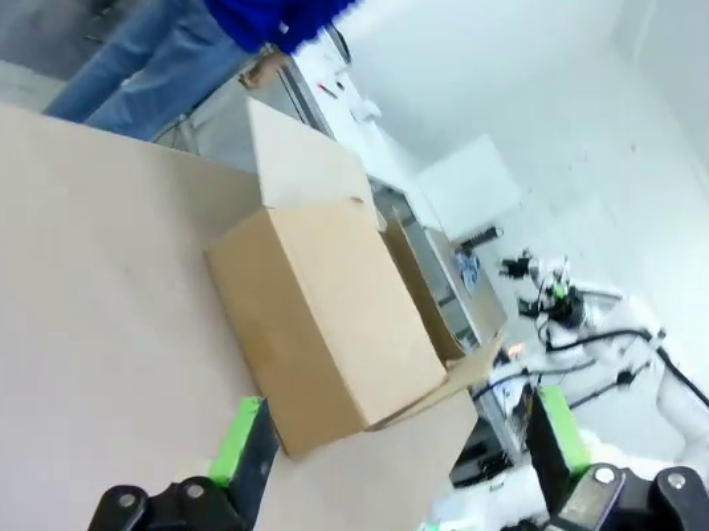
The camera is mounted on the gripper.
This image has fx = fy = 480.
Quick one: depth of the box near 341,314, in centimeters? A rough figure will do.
47 cm
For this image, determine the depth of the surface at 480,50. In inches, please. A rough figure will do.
99 in
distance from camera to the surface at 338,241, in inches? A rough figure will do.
20 in
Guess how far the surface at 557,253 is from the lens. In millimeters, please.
3410 mm
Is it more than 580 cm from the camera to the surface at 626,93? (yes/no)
No
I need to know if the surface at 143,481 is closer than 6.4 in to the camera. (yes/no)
No
